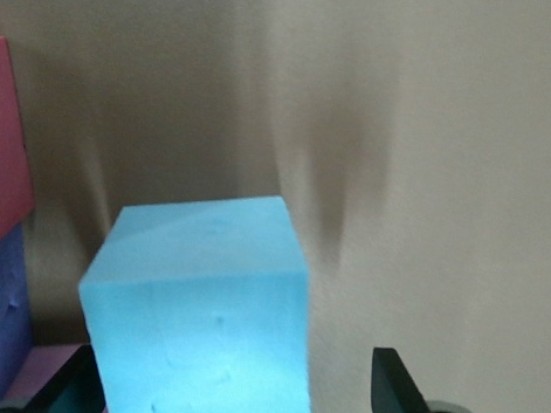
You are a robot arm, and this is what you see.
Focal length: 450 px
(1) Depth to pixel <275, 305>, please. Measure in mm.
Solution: about 117 millimetres
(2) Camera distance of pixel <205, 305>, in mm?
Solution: about 115 millimetres
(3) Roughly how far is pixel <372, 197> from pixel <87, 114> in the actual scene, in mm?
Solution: about 109 millimetres
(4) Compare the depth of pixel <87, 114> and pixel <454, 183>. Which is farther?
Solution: pixel <454, 183>
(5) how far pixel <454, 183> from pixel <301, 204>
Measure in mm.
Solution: about 61 millimetres
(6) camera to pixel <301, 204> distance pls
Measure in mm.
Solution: about 175 millimetres
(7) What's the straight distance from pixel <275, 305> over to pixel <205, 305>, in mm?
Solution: about 18 millimetres
